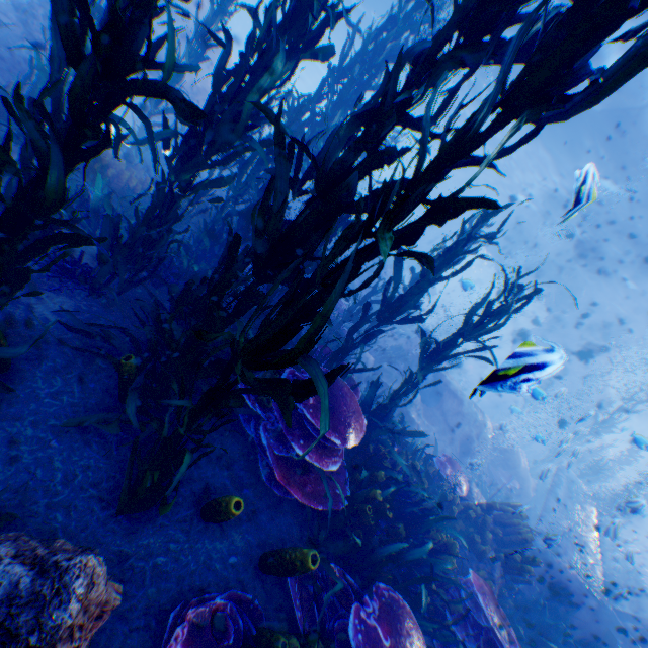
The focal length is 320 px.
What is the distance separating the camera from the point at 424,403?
14148 mm

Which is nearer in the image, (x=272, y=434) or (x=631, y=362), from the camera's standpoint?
(x=272, y=434)

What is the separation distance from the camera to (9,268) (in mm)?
2387

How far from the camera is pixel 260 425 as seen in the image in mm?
3484

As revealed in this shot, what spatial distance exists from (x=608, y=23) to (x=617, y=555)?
1812 cm

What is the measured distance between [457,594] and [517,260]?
101 ft

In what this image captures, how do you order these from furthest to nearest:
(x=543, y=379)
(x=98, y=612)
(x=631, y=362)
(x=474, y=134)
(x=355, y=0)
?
(x=631, y=362) → (x=543, y=379) → (x=355, y=0) → (x=98, y=612) → (x=474, y=134)

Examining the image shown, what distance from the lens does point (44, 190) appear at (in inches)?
80.0

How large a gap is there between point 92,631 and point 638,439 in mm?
10773

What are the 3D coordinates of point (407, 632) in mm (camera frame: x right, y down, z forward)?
(751, 2771, 2912)

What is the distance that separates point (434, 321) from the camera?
142 feet

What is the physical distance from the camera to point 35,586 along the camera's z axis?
146 centimetres

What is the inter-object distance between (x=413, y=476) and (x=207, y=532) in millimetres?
3876

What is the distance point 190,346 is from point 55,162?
1.69m

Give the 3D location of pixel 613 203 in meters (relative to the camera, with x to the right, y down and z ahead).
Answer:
(14.18, -5.93, 15.89)

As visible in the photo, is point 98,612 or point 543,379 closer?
point 98,612

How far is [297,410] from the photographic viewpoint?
3633mm

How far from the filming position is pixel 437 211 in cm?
183

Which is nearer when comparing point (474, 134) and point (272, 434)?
point (474, 134)

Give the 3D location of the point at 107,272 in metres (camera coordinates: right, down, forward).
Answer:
(-2.45, -0.58, 3.67)

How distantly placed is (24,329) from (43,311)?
0.29m

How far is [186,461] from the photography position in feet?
7.40

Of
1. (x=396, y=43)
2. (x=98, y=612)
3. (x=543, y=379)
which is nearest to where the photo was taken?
(x=98, y=612)
